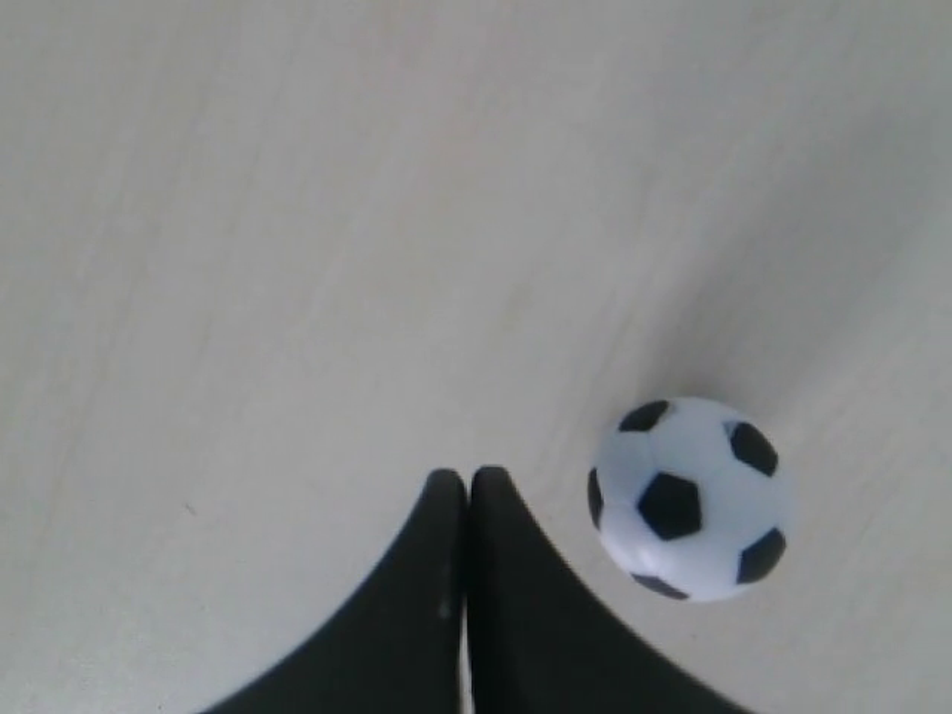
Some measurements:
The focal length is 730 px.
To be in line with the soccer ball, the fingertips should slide 3.5cm to the right.
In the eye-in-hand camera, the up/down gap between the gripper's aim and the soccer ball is 0.6cm up.
